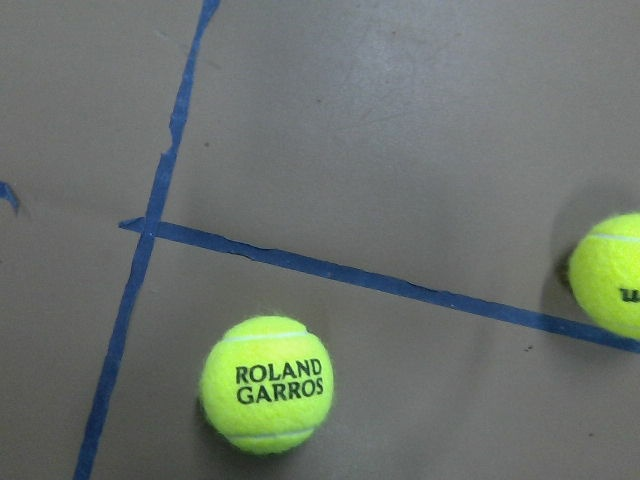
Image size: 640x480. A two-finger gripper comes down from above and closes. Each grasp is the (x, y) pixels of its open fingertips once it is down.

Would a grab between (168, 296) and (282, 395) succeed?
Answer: No

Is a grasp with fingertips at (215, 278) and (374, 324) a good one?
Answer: No

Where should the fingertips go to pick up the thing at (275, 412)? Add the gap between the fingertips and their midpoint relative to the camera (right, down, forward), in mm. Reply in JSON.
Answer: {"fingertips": [[189, 351], [348, 404]], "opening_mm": 90, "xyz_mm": [-28, 75, 247]}

